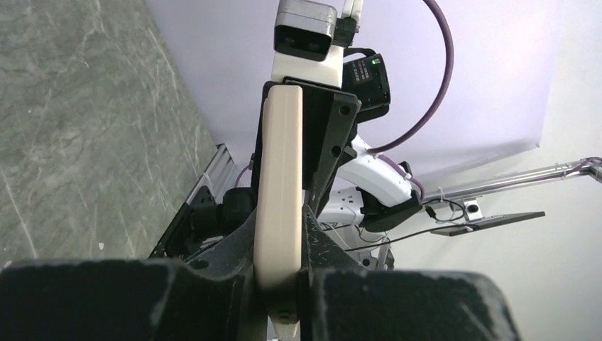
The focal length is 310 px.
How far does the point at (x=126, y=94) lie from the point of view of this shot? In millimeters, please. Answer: 513 millimetres
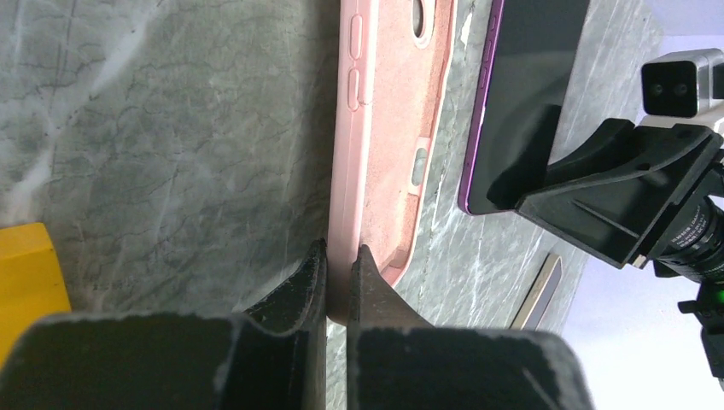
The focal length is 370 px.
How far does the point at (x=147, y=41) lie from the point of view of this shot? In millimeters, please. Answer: 90 millimetres
